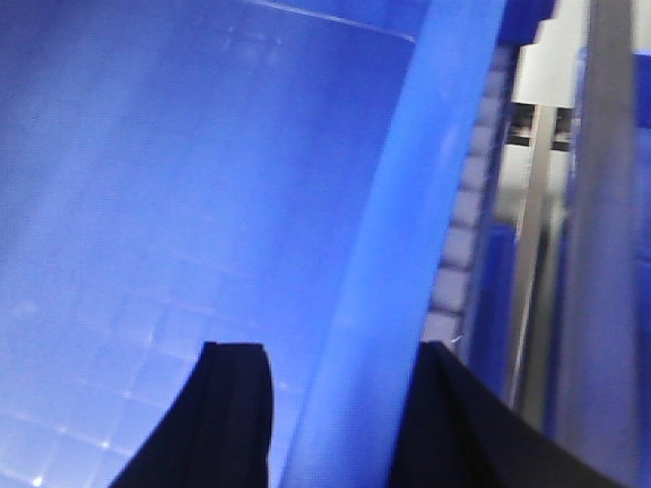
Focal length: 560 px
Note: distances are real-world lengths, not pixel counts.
measured distance pixel [424, 40] to pixel [128, 374]: 18.5cm
pixel [29, 295] / pixel [387, 234] distance: 20.8cm
pixel [218, 38] depth value: 31.2cm
pixel [387, 234] depth estimate: 12.1cm
farther one between pixel [29, 295] and pixel [179, 459]: Pixel [29, 295]
depth reading for pixel [128, 374]: 24.7cm
